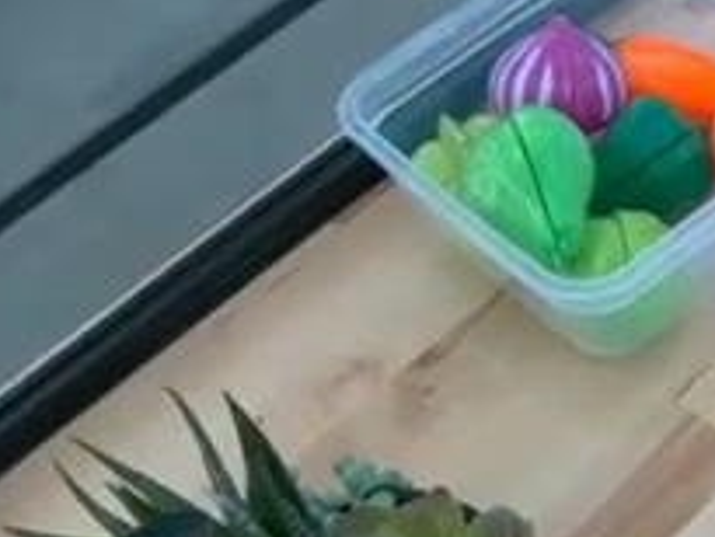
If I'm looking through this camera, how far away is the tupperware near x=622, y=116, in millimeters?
The estimated depth of the tupperware near x=622, y=116 from the camera is 453 mm.
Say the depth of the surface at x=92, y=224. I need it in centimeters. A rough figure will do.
In camera coordinates, the surface at x=92, y=224 has a depth of 198 cm.
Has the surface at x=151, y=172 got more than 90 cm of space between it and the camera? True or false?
True.
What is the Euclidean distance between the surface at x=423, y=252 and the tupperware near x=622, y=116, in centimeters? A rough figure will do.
Measured point to point, the surface at x=423, y=252 and the tupperware near x=622, y=116 are 11 cm apart.
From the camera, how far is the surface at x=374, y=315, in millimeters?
The estimated depth of the surface at x=374, y=315 from the camera is 488 mm.
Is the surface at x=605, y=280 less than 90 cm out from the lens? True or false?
True.
